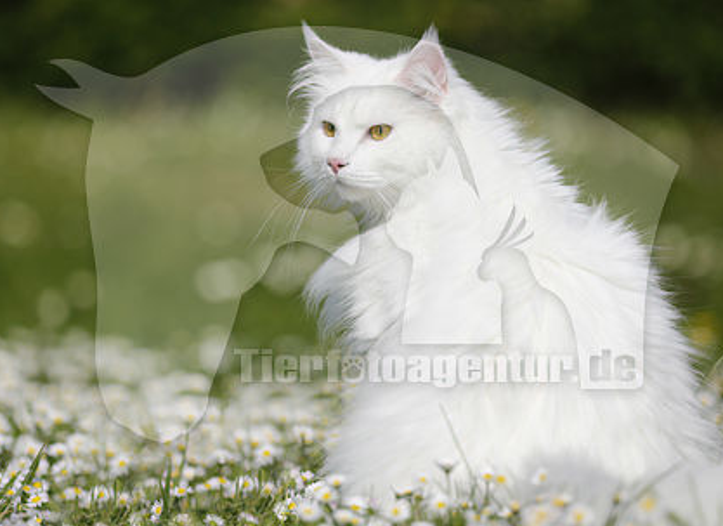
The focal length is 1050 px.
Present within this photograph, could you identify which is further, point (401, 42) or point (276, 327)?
point (276, 327)

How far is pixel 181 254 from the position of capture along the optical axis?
8033 millimetres

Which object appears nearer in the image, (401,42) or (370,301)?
(370,301)

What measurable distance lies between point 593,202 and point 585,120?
3234 mm

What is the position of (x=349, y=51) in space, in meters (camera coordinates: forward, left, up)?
(3.23, 0.04, 0.65)

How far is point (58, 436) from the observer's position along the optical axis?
4.14 meters

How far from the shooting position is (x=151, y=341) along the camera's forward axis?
7078 millimetres

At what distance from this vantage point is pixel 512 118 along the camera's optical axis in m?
3.04

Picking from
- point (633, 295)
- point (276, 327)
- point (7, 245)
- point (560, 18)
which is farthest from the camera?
point (560, 18)

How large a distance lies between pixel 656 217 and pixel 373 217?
3.04ft

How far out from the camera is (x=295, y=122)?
331 cm

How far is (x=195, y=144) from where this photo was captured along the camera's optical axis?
9.39 m

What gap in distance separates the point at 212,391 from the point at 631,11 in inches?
295

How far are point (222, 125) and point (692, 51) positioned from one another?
16.5 feet

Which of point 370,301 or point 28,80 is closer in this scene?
point 370,301

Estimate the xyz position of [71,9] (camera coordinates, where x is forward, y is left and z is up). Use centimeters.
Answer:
(1186, 328, 287)

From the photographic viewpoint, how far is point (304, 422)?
4233 mm

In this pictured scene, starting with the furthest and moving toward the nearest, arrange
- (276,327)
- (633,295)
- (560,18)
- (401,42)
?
(560,18)
(276,327)
(401,42)
(633,295)

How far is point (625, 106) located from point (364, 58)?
353 inches

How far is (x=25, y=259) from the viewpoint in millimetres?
8330

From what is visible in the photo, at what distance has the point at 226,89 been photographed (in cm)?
822

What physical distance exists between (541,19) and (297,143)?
27.9 ft

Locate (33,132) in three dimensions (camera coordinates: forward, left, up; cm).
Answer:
(1076, 337, 134)
